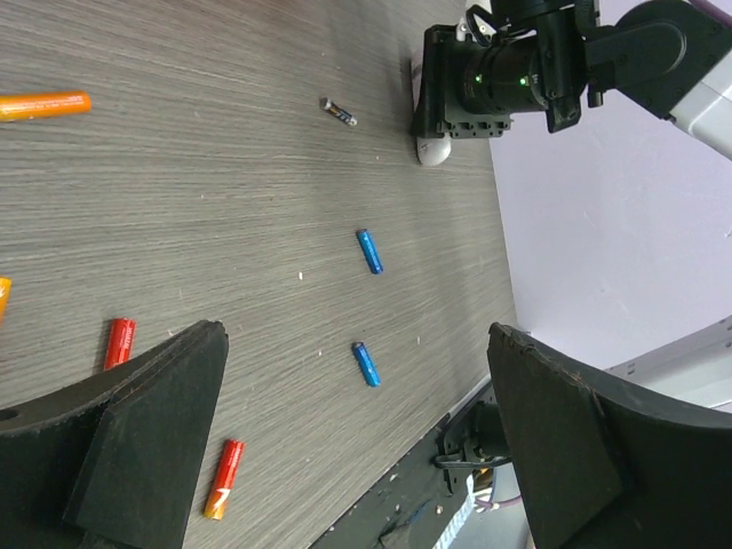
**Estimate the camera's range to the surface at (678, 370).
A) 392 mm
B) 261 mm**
A

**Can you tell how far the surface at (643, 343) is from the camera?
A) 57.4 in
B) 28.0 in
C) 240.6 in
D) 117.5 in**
B

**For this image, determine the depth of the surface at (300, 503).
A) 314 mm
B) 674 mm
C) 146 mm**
A

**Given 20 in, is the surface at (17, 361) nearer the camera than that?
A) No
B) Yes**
B

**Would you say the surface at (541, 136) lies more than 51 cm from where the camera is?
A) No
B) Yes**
B

